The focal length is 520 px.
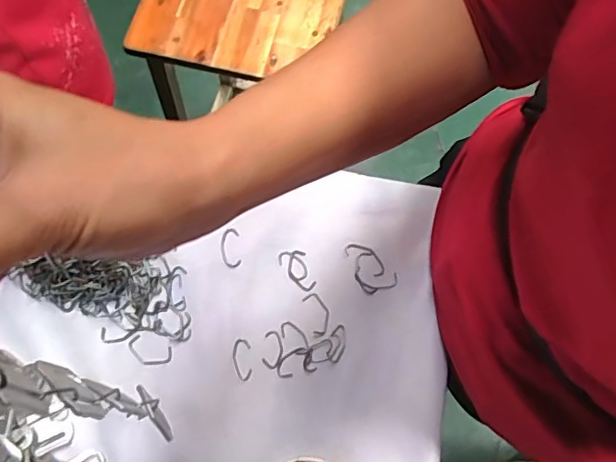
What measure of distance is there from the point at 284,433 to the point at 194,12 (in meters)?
0.644

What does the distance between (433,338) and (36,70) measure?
461 mm

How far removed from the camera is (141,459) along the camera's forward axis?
43.6cm

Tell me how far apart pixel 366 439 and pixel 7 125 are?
0.389 m

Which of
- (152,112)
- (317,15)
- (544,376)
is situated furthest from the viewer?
(152,112)

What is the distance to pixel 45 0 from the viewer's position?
514mm

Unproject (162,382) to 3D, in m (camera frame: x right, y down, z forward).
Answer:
(-0.124, 0.130, 0.446)

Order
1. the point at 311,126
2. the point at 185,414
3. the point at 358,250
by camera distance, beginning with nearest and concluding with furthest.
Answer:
the point at 311,126 < the point at 185,414 < the point at 358,250

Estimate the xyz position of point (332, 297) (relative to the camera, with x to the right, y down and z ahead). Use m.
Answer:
(0.023, 0.062, 0.486)

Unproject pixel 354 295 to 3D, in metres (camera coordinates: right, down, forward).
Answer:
(0.043, 0.060, 0.486)

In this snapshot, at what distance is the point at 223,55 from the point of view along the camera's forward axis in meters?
0.777

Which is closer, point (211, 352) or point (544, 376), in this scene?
point (544, 376)

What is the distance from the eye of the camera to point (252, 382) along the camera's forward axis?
1.507 ft

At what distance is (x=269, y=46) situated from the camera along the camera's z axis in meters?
0.788

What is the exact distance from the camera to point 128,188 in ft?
0.526

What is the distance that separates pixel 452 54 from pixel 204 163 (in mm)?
154

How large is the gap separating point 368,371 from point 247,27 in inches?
22.24

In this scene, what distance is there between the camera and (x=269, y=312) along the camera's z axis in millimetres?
481

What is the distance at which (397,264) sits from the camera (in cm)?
49.4

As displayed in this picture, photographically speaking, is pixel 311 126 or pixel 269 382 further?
pixel 269 382

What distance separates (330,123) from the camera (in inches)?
9.05

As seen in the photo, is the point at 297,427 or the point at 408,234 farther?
the point at 408,234

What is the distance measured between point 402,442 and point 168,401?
0.203 metres
